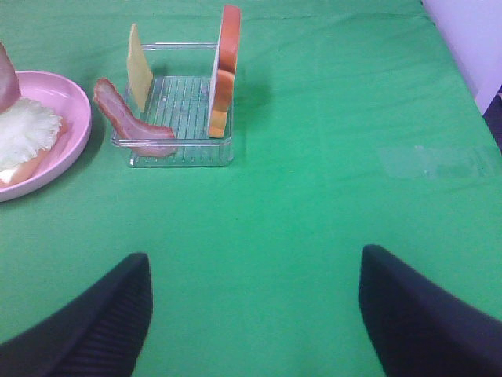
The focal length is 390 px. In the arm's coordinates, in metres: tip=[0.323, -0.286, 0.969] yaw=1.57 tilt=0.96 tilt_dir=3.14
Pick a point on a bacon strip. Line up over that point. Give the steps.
Bacon strip: pixel (129, 127)
Where the gripper would land: below the image
Error right in the image: about -0.131 m
Error up in the image: about 0.256 m
Image right, in the arm's axes = (cos(yaw), sin(yaw)) = (cos(1.57), sin(1.57)) = (0.001, 1.000)
Image up, in the arm's axes = (-sin(yaw), cos(yaw)) = (-1.000, 0.001)
Move = error right * image right + error up * image up = -0.131 * (0.001, 1.000) + 0.256 * (-1.000, 0.001) = (-0.256, -0.131) m
New position = tip + move = (0.323, -0.286) + (-0.256, -0.131) = (0.067, -0.417) m
Distance to move = sqrt((-0.256)^2 + (-0.131)^2) = 0.288 m
Lined up before the move (within 0.02 m)? 0.288 >= 0.02, so no
